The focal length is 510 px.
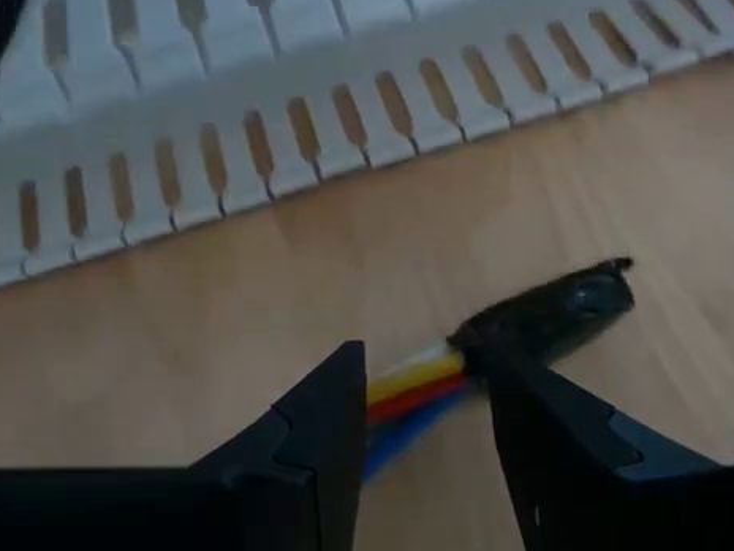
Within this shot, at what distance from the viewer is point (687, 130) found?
0.143m

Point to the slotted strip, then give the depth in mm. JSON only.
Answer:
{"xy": [261, 138], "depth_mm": 151}

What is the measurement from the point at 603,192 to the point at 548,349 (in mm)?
50

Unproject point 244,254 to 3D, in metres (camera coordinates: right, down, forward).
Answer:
(-0.034, -0.006, 0.143)

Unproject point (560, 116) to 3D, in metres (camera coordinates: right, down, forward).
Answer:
(0.056, -0.046, 0.147)

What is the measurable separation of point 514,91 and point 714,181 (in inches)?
2.34

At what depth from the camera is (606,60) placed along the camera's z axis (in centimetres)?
14.5

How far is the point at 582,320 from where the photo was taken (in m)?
0.119

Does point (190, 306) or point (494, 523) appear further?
point (190, 306)

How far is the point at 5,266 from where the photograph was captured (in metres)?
0.146

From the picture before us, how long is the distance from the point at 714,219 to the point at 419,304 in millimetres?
81

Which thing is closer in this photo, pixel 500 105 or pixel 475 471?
pixel 475 471

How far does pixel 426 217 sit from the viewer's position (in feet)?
0.462

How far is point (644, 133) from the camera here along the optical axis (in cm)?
14.4

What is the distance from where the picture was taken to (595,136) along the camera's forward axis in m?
0.144

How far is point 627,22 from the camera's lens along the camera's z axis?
147mm

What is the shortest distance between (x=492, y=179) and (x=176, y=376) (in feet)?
0.327

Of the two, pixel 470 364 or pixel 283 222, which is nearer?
pixel 470 364
